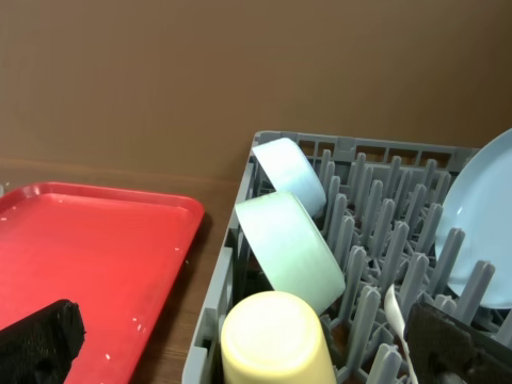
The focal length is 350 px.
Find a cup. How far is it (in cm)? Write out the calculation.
Location: (274, 350)
Edge pixels: (221, 337), (323, 337)
Size in pixels = 323 - 221 = 102 px
Actual size ≈ 5.6 cm
Depth = focal length * actual size / size in pixels = 350 * 5.6 / 102 = 19.2 cm
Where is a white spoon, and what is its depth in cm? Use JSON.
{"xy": [396, 320], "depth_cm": 29.0}
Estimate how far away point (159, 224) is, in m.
0.485
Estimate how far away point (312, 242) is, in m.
0.248
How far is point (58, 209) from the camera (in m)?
0.503
